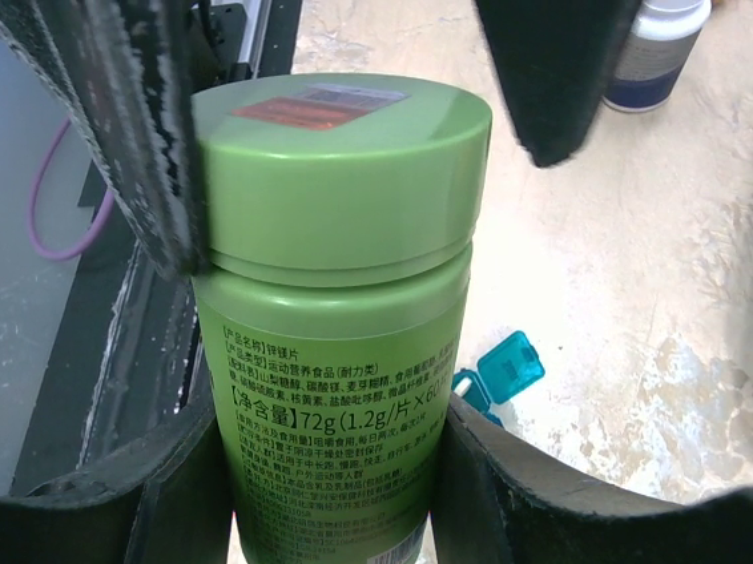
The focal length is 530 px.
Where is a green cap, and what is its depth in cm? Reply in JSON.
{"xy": [339, 161], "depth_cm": 6.0}
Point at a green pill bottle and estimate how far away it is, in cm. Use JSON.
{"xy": [333, 386], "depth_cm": 8.1}
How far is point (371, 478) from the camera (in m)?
0.095
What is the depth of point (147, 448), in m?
0.093
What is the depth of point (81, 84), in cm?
6.4
